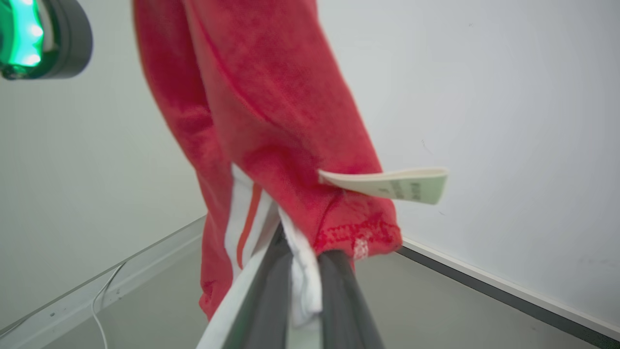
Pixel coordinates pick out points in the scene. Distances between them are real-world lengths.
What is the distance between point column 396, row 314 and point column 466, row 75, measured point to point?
Approximately 556 mm
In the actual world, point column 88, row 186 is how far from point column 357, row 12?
Approximately 753 mm
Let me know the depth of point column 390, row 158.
Approximately 644 mm
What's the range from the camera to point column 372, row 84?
Approximately 583 mm
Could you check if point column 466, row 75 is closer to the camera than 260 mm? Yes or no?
No
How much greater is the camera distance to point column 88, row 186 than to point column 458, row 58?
Approximately 104 mm
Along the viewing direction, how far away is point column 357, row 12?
Approximately 529 mm
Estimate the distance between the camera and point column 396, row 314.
Approximately 584 mm
